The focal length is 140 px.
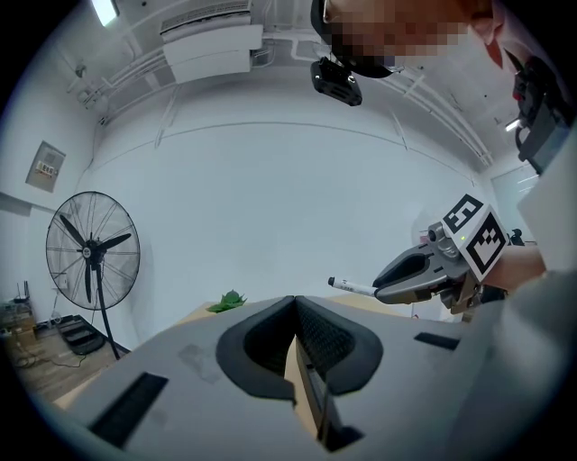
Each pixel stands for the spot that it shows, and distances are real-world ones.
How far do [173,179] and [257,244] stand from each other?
0.789 metres

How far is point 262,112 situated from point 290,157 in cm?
53.6

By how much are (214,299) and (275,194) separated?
2.489 ft

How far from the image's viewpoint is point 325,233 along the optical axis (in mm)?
828

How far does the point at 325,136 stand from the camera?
0.939 metres

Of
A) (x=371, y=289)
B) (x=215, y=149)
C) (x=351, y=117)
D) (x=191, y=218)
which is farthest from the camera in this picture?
(x=351, y=117)

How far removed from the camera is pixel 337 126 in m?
0.975

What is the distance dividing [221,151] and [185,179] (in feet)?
1.060

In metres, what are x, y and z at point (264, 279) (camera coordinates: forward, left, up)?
(0.759, 0.150, -0.287)

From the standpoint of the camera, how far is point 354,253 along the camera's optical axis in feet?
2.720

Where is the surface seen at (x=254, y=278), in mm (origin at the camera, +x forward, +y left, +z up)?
(753, 208, -281)

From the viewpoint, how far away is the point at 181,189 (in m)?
0.768

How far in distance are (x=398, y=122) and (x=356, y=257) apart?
1748 millimetres

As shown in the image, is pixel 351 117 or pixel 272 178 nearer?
pixel 272 178

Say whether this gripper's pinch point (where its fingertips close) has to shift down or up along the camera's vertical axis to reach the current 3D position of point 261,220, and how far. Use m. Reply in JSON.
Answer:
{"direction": "up", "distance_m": 0.116}

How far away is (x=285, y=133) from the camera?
2.972 feet

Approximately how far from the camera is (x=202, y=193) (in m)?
0.783

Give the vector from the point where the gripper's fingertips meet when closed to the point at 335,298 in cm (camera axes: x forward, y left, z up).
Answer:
(62.7, -26.1, -35.1)

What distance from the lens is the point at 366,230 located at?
0.858m

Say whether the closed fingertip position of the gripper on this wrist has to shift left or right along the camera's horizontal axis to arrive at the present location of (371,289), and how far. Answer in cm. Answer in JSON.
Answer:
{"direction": "right", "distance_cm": 11.1}

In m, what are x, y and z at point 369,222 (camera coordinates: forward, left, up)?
(0.869, -0.547, 0.053)

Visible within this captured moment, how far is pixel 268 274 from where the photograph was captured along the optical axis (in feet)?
2.507

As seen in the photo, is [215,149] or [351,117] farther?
[351,117]

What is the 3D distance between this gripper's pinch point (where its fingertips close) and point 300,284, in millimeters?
718

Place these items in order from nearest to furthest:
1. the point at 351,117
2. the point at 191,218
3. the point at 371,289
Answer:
1. the point at 371,289
2. the point at 191,218
3. the point at 351,117

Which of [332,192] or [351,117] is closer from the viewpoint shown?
[332,192]

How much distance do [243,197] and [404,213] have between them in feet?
4.018
